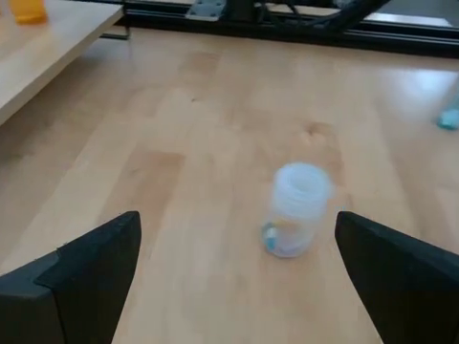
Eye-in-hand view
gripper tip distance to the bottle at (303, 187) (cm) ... 8.1
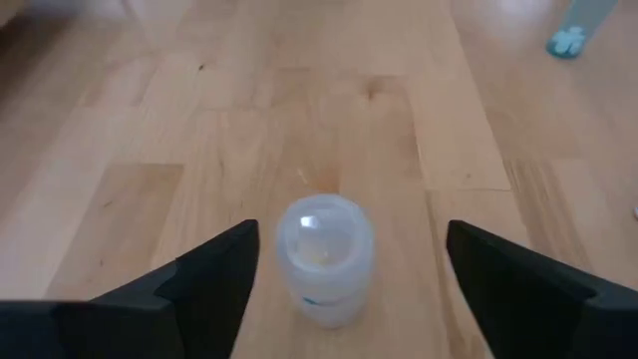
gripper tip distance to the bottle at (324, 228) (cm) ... 1.4
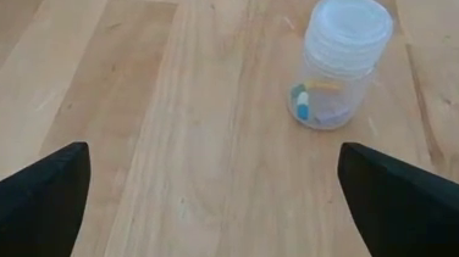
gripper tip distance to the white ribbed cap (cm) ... 9.0
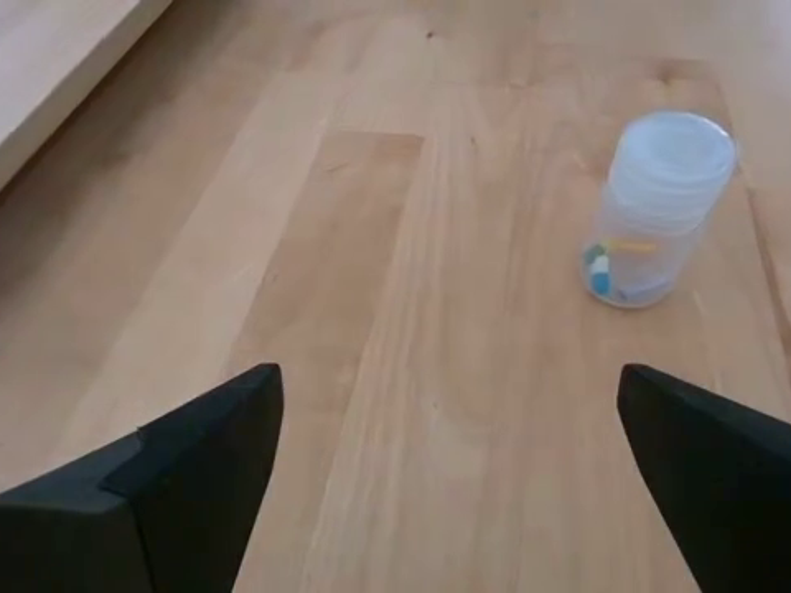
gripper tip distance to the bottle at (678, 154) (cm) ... 10.1
